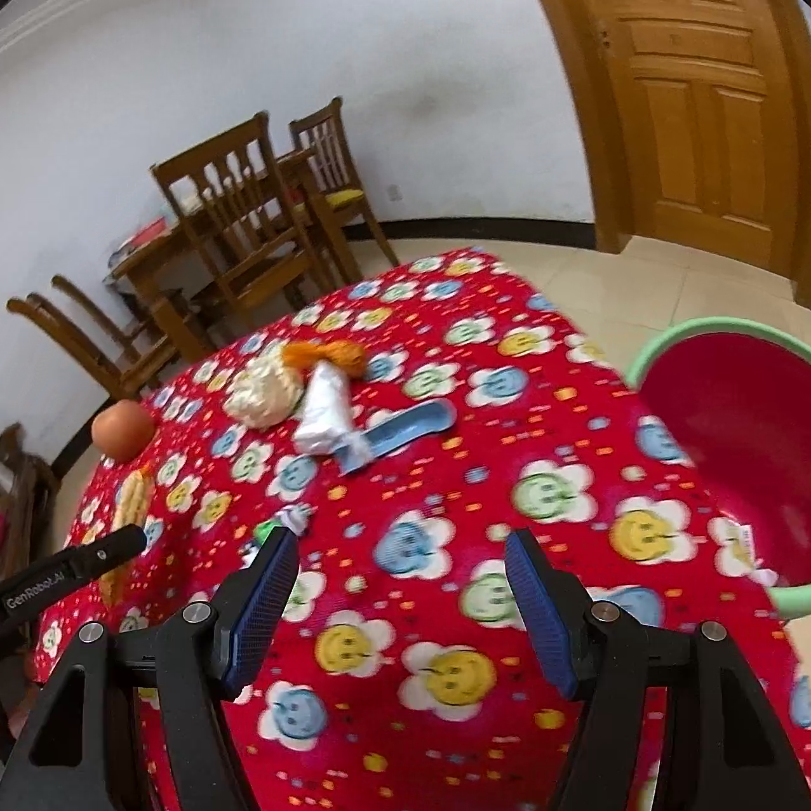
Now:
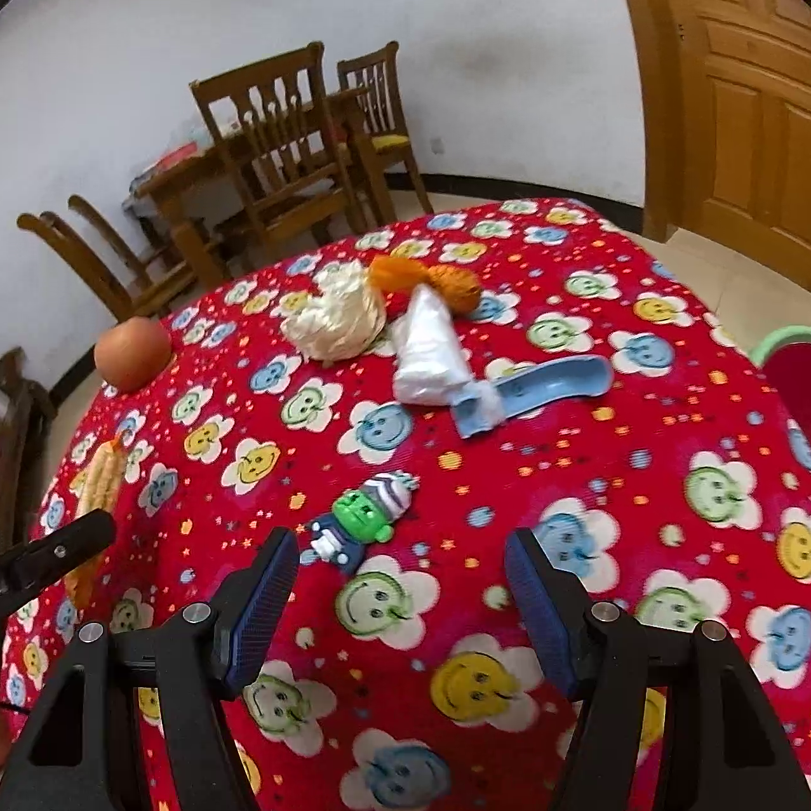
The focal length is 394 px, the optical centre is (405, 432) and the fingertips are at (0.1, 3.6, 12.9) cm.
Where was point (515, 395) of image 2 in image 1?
[383, 439]
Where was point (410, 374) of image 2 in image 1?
[303, 434]
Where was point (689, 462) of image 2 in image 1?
[521, 471]
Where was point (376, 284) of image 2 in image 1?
[290, 364]
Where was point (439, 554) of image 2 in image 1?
[325, 559]
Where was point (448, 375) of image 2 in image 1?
[330, 431]
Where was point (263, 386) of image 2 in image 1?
[221, 451]
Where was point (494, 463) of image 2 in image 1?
[366, 491]
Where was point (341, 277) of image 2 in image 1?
[260, 363]
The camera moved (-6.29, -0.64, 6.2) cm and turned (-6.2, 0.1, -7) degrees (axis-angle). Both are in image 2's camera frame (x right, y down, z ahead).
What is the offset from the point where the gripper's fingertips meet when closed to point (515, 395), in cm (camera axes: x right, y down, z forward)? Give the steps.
Same point in image 1: (383, 439)
Lens distortion: small
With the camera's turn undone = (383, 439) rotated by (6.2, -0.1, 7) degrees = (384, 394)
Parallax in x = 384 - 515 = -131 px
Pixels from centre = 384 - 405 = -21 px
Depth = (focal length * move right - pixels from centre * move ahead) / parallax = (394 * (-6.29) - (-21) * 6.2) / (-131) = (-2478.26 - (-130.2)) / (-131) = -2348.06 / (-131) = 17.9 cm
Right of the camera ≈ 5.2 cm
Down from the camera ≈ -1.7 cm
Offset = (right, down, depth) - fingertips = (5.2, -1.7, 17.9) - (0.1, 3.6, 12.9) = (5.1, -5.3, 5.0) cm
If I closed now, would that point be between the fingertips? no
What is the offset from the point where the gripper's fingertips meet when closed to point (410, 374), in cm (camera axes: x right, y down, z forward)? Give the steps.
Same point in image 1: (303, 434)
Lens distortion: small
With the camera's turn undone = (303, 434) rotated by (6.2, -0.1, 7) degrees = (305, 379)
Parallax in x = 305 - 410 = -105 px
Pixels from centre = 305 - 405 = -100 px
Depth = (focal length * move right - pixels from centre * move ahead) / parallax = (394 * (-6.29) - (-100) * 6.2) / (-105) = (-2478.26 - (-620)) / (-105) = -1858.26 / (-105) = 17.7 cm
Right of the camera = (x - centre x) * depth / focal length = (410 - 405) * 17.7 / 394 = 0.2 cm
Down from the camera = (y - centre y) * depth / focal length = (374 - 432) * 17.7 / 394 = -2.6 cm
Offset = (right, down, depth) - fingertips = (0.2, -2.6, 17.7) - (0.1, 3.6, 12.9) = (0.1, -6.2, 4.8) cm
If I closed now, would that point be between the fingertips? no
